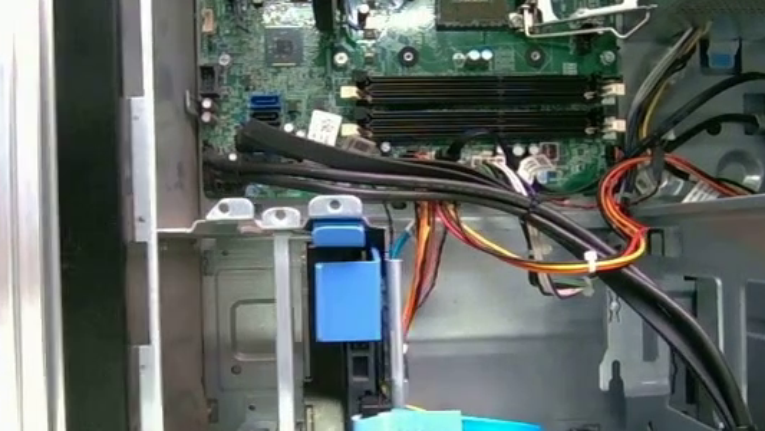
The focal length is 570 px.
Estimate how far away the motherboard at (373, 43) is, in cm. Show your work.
True span ≈ 24.2 cm
Opposite edges: (200, 43), (616, 43)
Apparent span = 616 - 200 = 416 px
Distance from the camera = focal length · true span / apparent span = 570 · 24.2 / 416 = 33.2 cm
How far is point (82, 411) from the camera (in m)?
0.17
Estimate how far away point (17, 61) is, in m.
0.33
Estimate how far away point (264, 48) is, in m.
0.32
